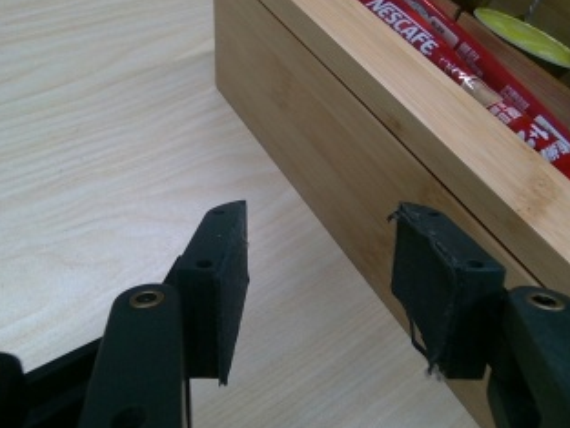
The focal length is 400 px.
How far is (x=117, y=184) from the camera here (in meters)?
0.19

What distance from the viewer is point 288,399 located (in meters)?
0.15

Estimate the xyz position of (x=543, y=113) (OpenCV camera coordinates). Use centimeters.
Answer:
(9.7, -3.7, 14.6)

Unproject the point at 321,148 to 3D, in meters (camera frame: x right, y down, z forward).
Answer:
(0.015, -0.028, 0.166)

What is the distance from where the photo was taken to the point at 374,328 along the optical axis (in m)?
0.17

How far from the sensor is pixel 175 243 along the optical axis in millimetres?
179

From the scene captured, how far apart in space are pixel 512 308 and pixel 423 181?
6.3 centimetres

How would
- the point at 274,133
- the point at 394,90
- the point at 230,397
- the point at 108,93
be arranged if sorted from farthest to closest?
the point at 108,93 → the point at 274,133 → the point at 230,397 → the point at 394,90

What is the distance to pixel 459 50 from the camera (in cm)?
15.9

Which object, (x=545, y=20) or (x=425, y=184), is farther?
(x=545, y=20)

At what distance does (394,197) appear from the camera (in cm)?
13.9

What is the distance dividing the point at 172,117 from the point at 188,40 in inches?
2.78

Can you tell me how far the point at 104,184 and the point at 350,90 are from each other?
0.415 ft

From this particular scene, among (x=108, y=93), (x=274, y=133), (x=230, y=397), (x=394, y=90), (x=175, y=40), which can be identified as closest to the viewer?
(x=394, y=90)

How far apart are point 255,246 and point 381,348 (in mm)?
70

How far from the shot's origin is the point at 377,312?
0.566 ft

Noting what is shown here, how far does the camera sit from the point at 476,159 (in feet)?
0.36

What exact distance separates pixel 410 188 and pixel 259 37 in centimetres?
9.6

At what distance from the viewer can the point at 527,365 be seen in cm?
6.0

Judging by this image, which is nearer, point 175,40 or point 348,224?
point 348,224

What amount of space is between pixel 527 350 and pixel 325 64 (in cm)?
11.4

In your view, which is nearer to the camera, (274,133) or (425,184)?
(425,184)

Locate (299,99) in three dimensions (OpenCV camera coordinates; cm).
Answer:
(0.6, -4.8, 16.4)
